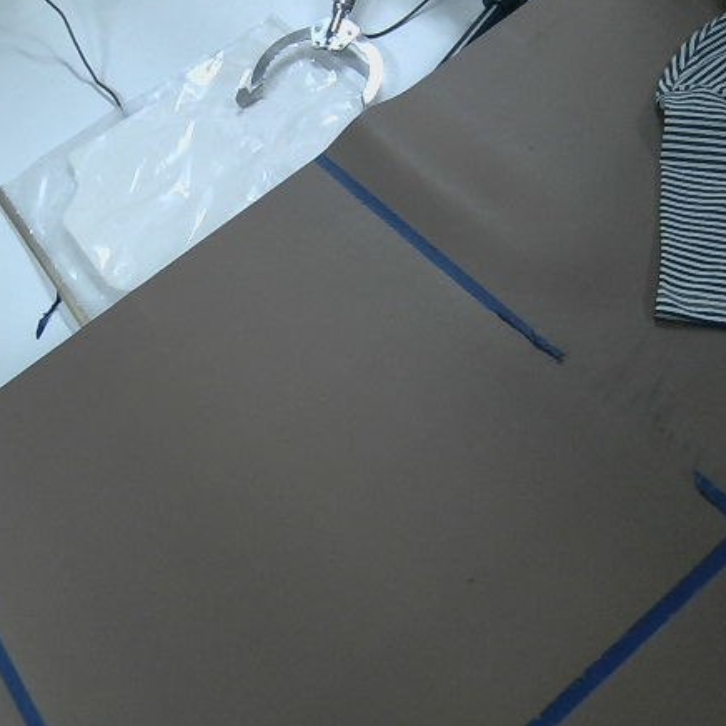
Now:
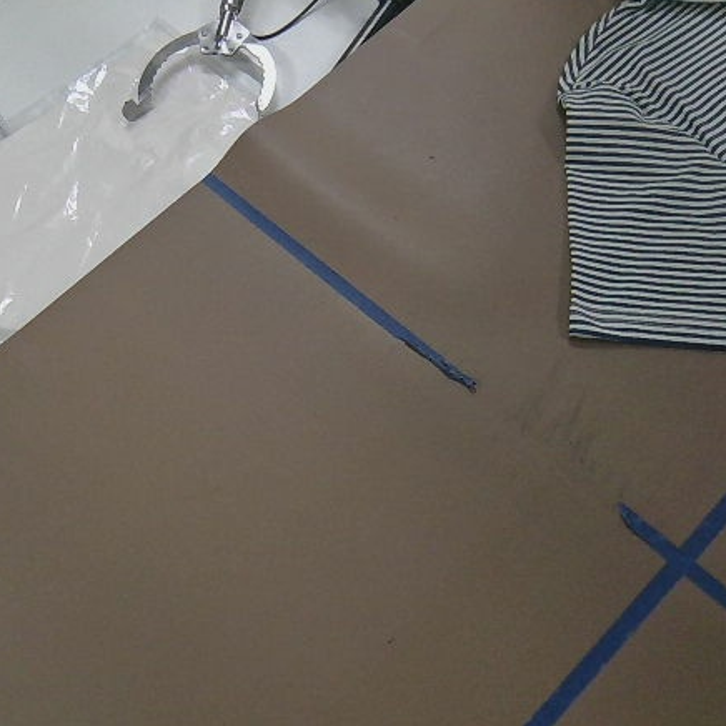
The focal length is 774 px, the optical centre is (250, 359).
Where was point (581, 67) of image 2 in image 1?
[681, 71]
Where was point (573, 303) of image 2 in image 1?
[660, 287]
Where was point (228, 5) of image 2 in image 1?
[341, 5]
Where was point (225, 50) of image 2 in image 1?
[335, 46]
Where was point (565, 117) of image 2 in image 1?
[663, 116]
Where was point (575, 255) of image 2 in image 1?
[665, 243]
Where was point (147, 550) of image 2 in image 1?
[249, 483]
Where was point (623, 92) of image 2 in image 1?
[721, 96]
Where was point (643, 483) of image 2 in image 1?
[719, 454]
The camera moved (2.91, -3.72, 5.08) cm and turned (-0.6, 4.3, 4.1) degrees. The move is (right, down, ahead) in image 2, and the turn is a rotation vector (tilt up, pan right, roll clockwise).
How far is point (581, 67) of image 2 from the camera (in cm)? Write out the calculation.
Same point in image 1: (681, 71)
Lens distortion: small
Without the rotation = (681, 71) rotated by (0.6, -4.3, -4.1) degrees = (589, 45)
Disparity in y = 45 - 67 = -22 px
Pixels from centre = 45 - 359 = -314 px
Depth = (focal length * move down - pixels from centre * move ahead) / disparity = (774 * (-3.72) - (-314) * 5.08) / (-22) = (-2879.28 - (-1595.12)) / (-22) = -1284.16 / (-22) = 58.4 cm
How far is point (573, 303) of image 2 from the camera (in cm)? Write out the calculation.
Same point in image 1: (660, 287)
Lens distortion: small
Without the rotation = (660, 287) rotated by (0.6, -4.3, -4.1) degrees = (583, 255)
Disparity in y = 255 - 303 = -48 px
Pixels from centre = 255 - 359 = -104 px
Depth = (focal length * move down - pixels from centre * move ahead) / disparity = (774 * (-3.72) - (-104) * 5.08) / (-48) = (-2879.28 - (-528.32)) / (-48) = -2350.96 / (-48) = 49.0 cm
